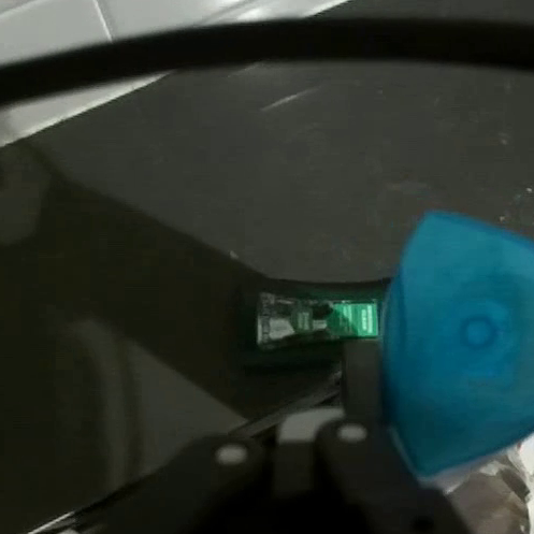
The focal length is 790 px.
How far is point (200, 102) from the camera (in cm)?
47.2
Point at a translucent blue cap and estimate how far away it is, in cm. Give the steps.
Position in the image: (490, 313)
Edges: (444, 470), (525, 240)
Size in the image = √((525 − 444)² + (470 − 240)²) = 244 px
Physical size ≈ 4.9 cm
Distance from the camera = focal length × physical size ÷ size in the image = 790 × 4.9 ÷ 244 = 15.9 cm
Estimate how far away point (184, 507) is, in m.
0.104
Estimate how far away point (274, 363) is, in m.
0.433
